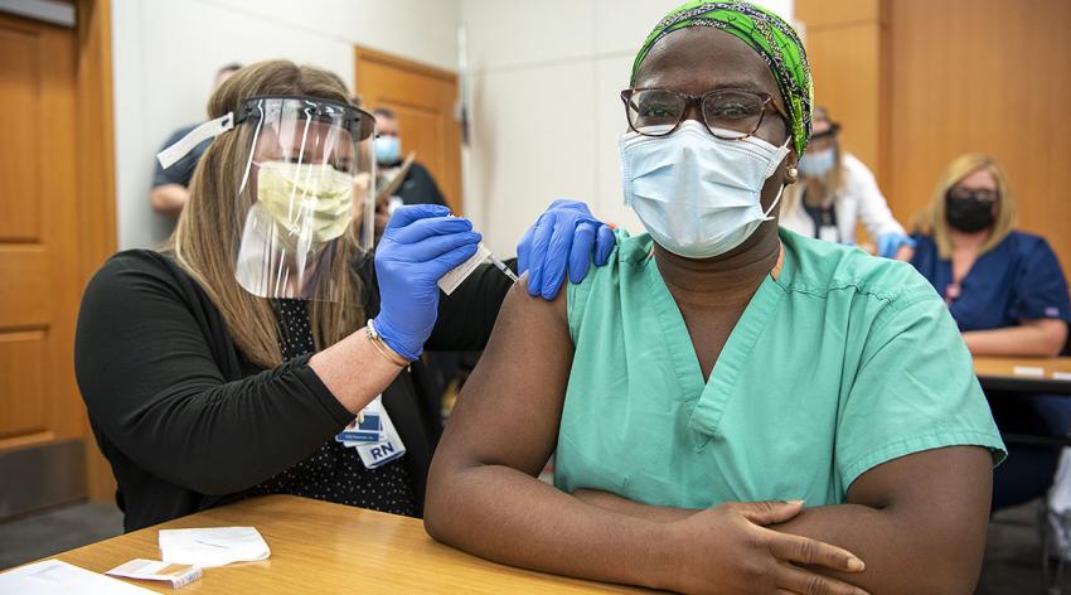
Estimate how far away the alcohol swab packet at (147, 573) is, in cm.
90.1
